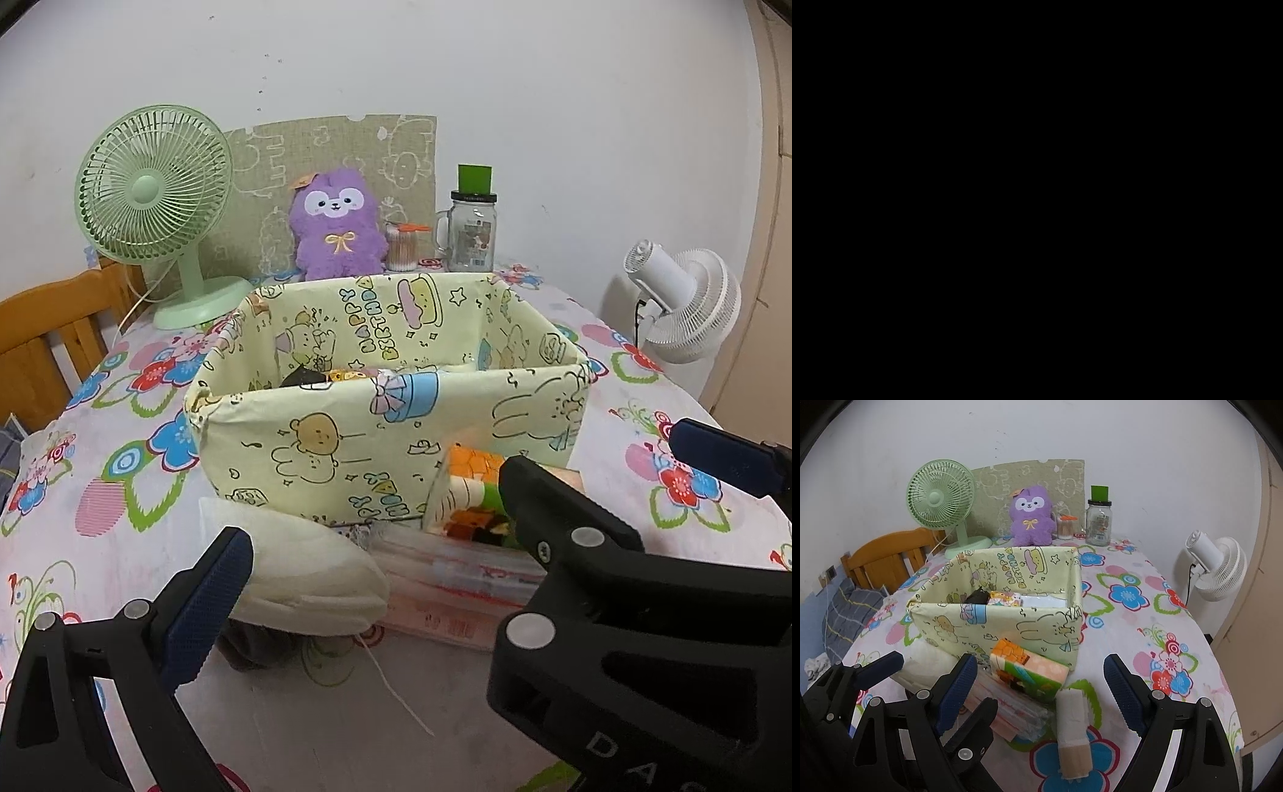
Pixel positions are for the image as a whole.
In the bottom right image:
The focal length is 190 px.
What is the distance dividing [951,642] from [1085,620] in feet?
0.655

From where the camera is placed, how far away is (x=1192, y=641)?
224 millimetres

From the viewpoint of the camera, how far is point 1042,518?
0.528m

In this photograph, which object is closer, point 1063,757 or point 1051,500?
point 1063,757

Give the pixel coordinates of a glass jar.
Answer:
(1098, 524)

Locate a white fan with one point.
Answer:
(1216, 569)

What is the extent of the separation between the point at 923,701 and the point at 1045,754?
14.0cm

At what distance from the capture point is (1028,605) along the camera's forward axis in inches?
12.03

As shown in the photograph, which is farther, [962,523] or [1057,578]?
[962,523]

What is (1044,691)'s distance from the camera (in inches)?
6.52

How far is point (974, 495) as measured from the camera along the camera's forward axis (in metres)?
0.431

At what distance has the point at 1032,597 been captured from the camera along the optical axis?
1.045ft

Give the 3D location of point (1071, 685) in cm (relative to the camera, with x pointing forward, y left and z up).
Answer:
(20.3, -3.6, -9.3)

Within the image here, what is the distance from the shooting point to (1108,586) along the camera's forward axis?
1.177 feet

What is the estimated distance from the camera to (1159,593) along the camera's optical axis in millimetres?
329

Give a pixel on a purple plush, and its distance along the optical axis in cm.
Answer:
(1031,515), 52.1 cm

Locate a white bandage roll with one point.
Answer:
[1073,725]

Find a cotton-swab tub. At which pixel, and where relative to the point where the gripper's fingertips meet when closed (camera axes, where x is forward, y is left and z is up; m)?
(1065,528), offset (0.446, -0.084, 0.295)

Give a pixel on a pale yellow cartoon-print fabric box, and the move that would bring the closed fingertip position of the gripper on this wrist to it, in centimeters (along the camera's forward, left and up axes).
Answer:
(996, 629), offset (4.7, 4.3, 1.4)

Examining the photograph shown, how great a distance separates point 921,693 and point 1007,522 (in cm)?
69.1

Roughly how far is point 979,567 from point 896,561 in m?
0.783

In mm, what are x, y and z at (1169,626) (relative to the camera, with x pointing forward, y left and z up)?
(257, -220, -34)
